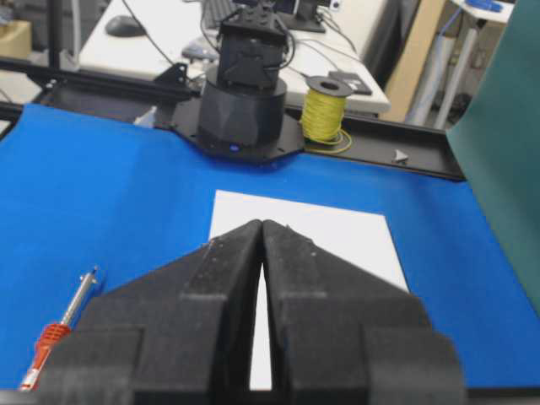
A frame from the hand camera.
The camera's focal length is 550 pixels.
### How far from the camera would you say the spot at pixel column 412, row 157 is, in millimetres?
774 mm.

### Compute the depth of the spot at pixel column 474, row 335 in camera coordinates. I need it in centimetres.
It's 49.3 cm away.

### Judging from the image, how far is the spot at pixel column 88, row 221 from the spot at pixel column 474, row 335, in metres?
Estimated: 0.367 m.

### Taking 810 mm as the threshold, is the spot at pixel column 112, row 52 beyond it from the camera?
Yes.

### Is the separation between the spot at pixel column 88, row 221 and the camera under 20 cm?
No.

